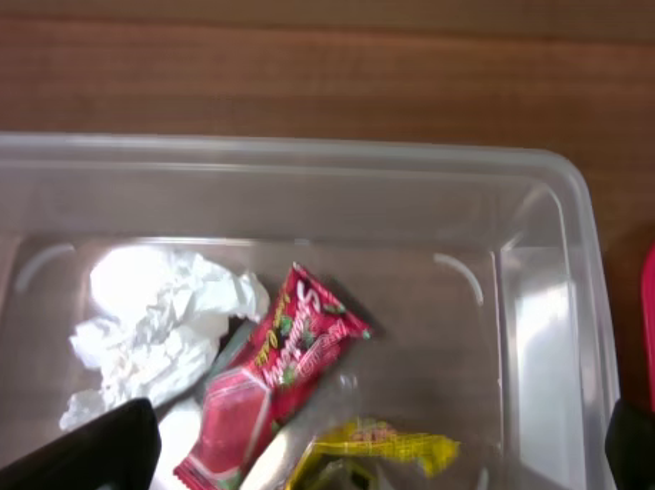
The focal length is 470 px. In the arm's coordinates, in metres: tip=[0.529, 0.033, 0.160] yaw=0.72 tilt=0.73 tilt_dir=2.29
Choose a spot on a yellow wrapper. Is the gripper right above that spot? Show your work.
Yellow wrapper: at (365, 437)
Going straight down, the gripper lands at: (382, 401)
Error right in the picture ≈ -0.007 m
Error up in the picture ≈ -0.014 m
Picture right, in the arm's axes = (cos(yaw), sin(yaw)) = (cos(0.72), sin(0.72)) = (0.752, 0.659)
Picture up, in the arm's axes = (-sin(yaw), cos(yaw)) = (-0.659, 0.752)
Move = error right * picture right + error up * picture up = -0.007 * (0.752, 0.659) + (-0.014) * (-0.659, 0.752) = (0.004, -0.015) m
Goal = tip + move = (0.529, 0.033) + (0.004, -0.015) = (0.533, 0.018) m
Distance to move = sqrt(0.004^2 + (-0.015)^2) = 0.016 m
Lined up (within 0.02 m)? 0.016 < 0.02, so yes
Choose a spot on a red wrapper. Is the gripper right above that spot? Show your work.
Red wrapper: at (258, 393)
Going straight down, the gripper lands at: (382, 401)
Error right in the picture ≈ -0.060 m
Error up in the picture ≈ 0.004 m
Picture right, in the arm's axes = (cos(yaw), sin(yaw)) = (cos(0.72), sin(0.72)) = (0.752, 0.659)
Picture up, in the arm's axes = (-sin(yaw), cos(yaw)) = (-0.659, 0.752)
Move = error right * picture right + error up * picture up = -0.060 * (0.752, 0.659) + 0.004 * (-0.659, 0.752) = (-0.048, -0.037) m
Goal = tip + move = (0.529, 0.033) + (-0.048, -0.037) = (0.481, -0.004) m
Distance to move = sqrt((-0.048)^2 + (-0.037)^2) = 0.061 m
Lined up (within 0.02 m)? 0.061 >= 0.02, so no
